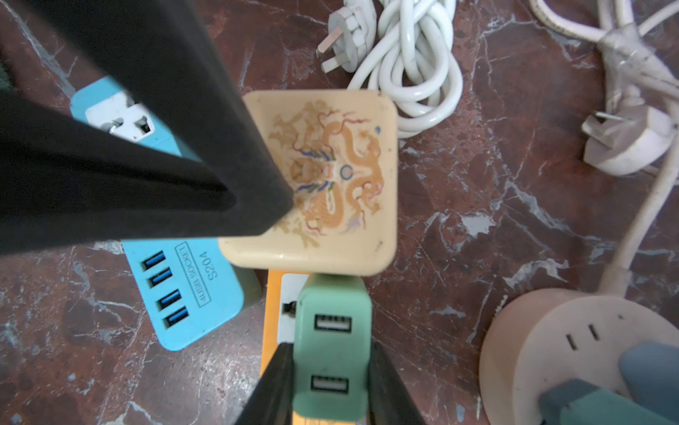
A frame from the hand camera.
Of the spot at pixel (547, 44) and the spot at pixel (503, 305), the one farther from the camera is the spot at pixel (547, 44).
Of the spot at pixel (317, 190) and the spot at pixel (616, 279), the one farther from the camera is the spot at pixel (616, 279).
The depth of the spot at pixel (456, 328) is 15.7 centimetres.
